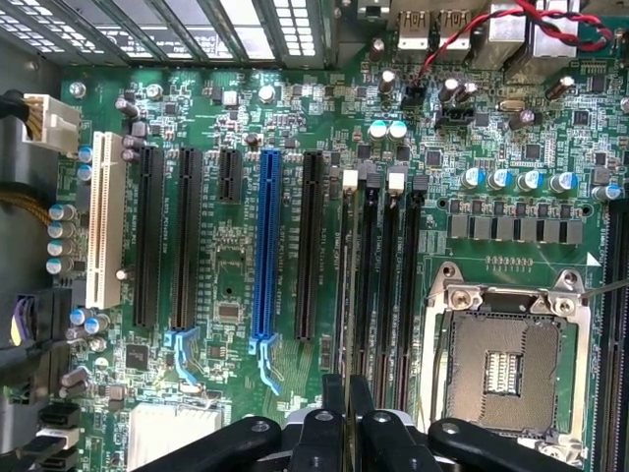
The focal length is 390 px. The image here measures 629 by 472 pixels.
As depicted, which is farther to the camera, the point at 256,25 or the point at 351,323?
the point at 351,323

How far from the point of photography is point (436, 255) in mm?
187

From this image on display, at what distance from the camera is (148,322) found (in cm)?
19.2

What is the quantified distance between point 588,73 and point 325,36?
126 mm

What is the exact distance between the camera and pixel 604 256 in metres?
0.18

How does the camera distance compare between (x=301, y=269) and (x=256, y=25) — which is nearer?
(x=256, y=25)

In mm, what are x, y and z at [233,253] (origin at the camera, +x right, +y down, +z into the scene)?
(-41, 6, 196)

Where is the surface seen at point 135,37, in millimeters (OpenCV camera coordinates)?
(-80, -91, 171)

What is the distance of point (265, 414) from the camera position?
0.20 metres

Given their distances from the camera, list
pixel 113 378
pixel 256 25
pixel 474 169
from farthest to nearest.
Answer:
pixel 113 378, pixel 474 169, pixel 256 25

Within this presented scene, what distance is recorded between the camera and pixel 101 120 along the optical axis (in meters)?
0.20

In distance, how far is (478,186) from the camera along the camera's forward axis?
7.30 inches

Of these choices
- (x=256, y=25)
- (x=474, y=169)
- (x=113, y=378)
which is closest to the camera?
(x=256, y=25)

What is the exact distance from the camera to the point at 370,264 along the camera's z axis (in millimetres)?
188

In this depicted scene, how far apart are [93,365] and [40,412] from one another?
0.113ft

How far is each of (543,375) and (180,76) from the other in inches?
9.15

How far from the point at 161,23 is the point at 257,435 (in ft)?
0.52

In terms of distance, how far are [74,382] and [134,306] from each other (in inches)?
2.00

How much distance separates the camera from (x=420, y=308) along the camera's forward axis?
18.8 centimetres

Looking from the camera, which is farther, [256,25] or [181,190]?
[181,190]

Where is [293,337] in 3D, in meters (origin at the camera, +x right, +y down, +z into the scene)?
(-0.010, 0.047, 0.187)

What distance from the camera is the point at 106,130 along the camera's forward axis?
20.0 centimetres

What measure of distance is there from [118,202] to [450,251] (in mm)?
167
